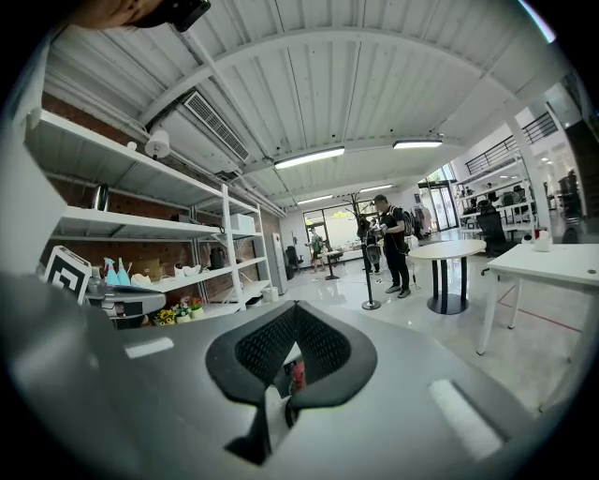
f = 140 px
Would you say pixel 329,278 or pixel 397,297 is farther from the camera?
Pixel 329,278
Would you say pixel 385,165 or pixel 204,285 is farther from the camera?
Pixel 385,165
Would you say pixel 355,269 or pixel 365,261 is farther from the camera?
Pixel 355,269
Estimate depth: pixel 256,187. Measure in metres.
3.54 m
Find the real distance, not the image one, between pixel 329,278 and pixel 355,269. Measure in metres.
1.03 m
Distance, pixel 256,187 to pixel 365,261, in metres?
3.13 m
